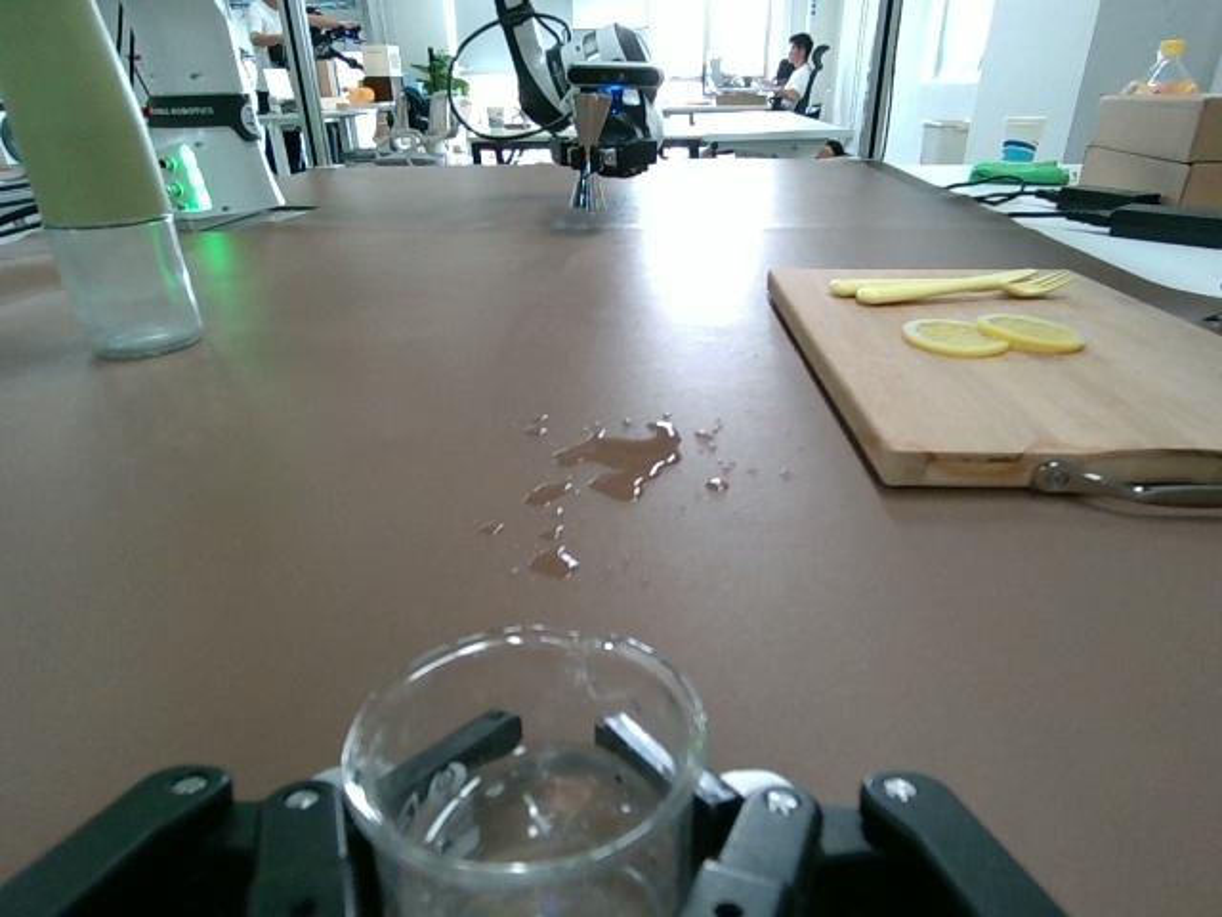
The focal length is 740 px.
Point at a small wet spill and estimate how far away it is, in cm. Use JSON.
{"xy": [545, 495], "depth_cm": 31.0}
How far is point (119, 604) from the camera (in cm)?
24.9
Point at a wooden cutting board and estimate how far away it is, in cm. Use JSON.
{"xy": [1127, 409], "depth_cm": 33.4}
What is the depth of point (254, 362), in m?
0.471
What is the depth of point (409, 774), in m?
0.131
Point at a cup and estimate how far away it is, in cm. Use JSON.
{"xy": [482, 812], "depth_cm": 13.0}
